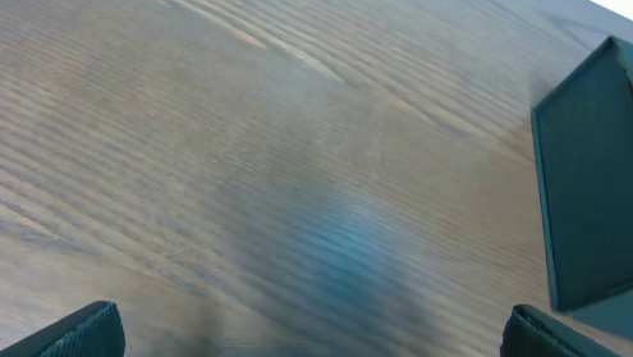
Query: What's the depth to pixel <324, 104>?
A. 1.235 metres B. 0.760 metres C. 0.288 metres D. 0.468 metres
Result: C
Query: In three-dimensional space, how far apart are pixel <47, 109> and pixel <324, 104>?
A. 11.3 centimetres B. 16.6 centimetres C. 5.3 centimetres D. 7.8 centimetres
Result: B
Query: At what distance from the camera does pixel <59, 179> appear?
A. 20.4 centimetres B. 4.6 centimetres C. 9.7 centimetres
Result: A
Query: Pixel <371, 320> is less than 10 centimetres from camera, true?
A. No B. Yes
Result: A
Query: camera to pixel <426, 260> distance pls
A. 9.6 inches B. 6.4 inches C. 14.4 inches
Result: A
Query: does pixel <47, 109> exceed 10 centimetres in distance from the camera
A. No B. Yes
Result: B
